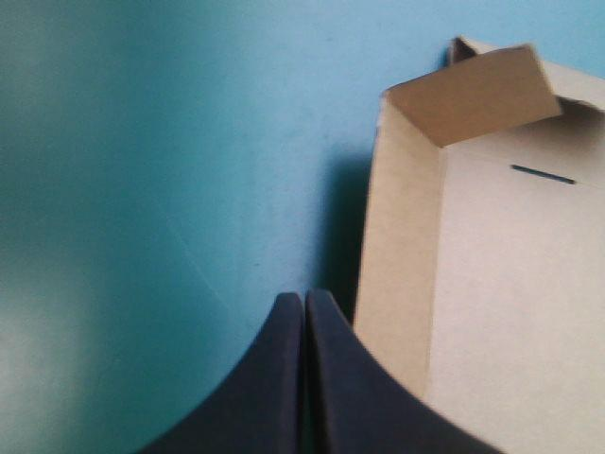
Would the gripper have to move left or right to meet the box located at (x=479, y=309)? Tell me briefly. The lateral correction needed for the box located at (x=479, y=309) is to the right.
what is distance of the box located at (x=479, y=309) to the camera
Tell me briefly. The range from the camera to the box located at (x=479, y=309) is 36 cm.
